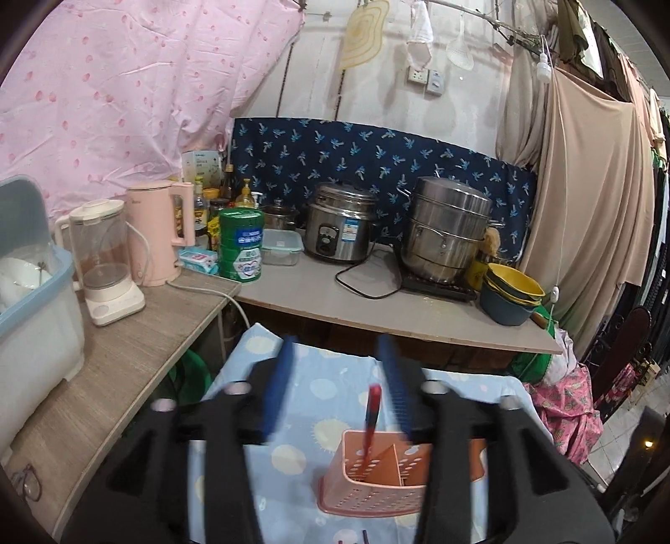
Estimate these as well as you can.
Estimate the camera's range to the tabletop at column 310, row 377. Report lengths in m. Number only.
0.446
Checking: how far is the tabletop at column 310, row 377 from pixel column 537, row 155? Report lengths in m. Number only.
1.294
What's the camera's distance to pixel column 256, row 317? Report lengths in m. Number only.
0.675
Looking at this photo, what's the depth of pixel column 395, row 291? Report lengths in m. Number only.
0.773
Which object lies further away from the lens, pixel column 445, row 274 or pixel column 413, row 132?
pixel column 413, row 132
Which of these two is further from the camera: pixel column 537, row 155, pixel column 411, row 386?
pixel column 537, row 155
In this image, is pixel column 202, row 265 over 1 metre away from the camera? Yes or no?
No
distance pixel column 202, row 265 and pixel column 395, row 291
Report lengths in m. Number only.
0.570
